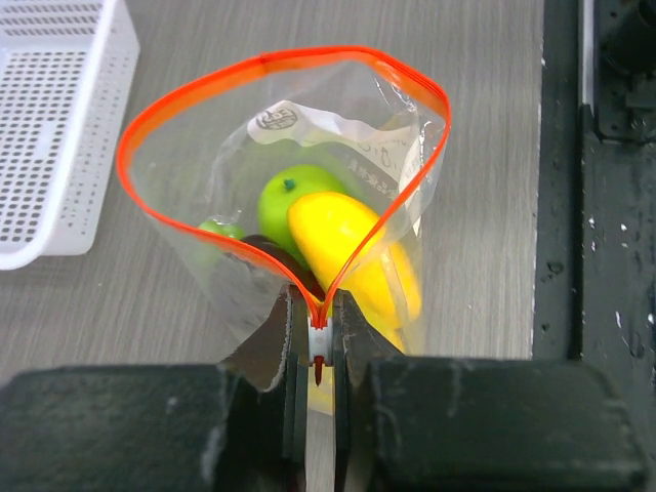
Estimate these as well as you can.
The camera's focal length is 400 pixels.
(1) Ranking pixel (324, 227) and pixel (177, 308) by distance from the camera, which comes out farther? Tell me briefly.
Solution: Farther: pixel (177, 308)
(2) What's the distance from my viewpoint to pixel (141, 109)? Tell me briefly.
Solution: It's 18.8 in away.
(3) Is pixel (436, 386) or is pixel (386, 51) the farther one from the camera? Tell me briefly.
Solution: I'd go with pixel (386, 51).
